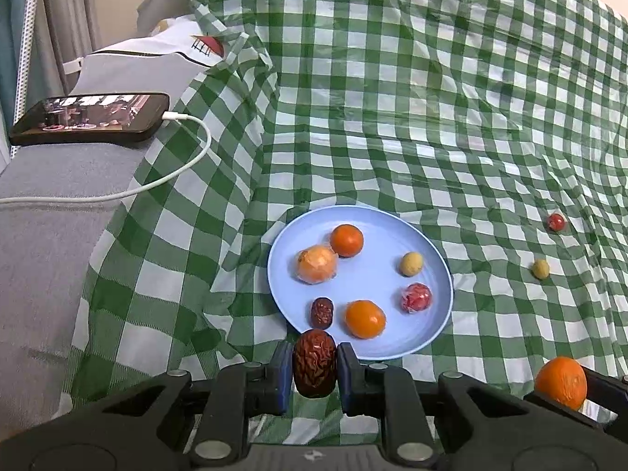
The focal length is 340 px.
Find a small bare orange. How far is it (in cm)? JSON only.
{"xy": [347, 240], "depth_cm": 37.9}
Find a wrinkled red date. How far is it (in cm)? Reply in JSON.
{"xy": [315, 368], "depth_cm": 13.0}
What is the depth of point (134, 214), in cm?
23.7
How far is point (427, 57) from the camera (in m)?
0.533
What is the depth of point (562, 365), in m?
0.156
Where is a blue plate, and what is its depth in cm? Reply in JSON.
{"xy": [436, 254], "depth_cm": 38.5}
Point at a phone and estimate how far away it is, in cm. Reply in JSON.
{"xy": [91, 117], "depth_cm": 24.2}
